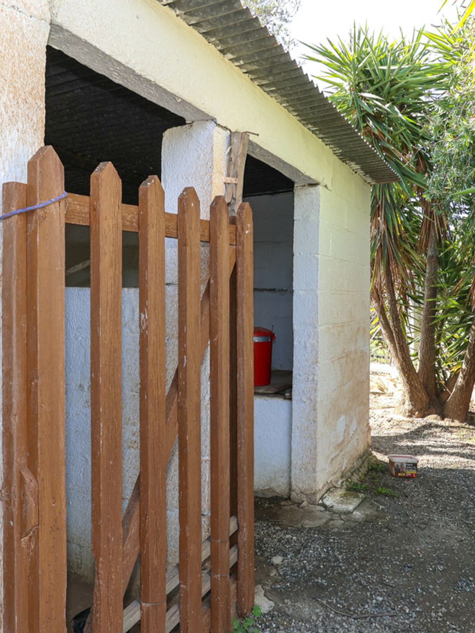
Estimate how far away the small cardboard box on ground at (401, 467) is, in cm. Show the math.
Edges: (389, 466), (417, 466)
True size ≈ 26.6 cm
Apparent size = 417 - 389 = 28 px
Focal length ≈ 590 px
Distance = focal length × true size / apparent size = 590 × 26.6 / 28 = 560.5 cm
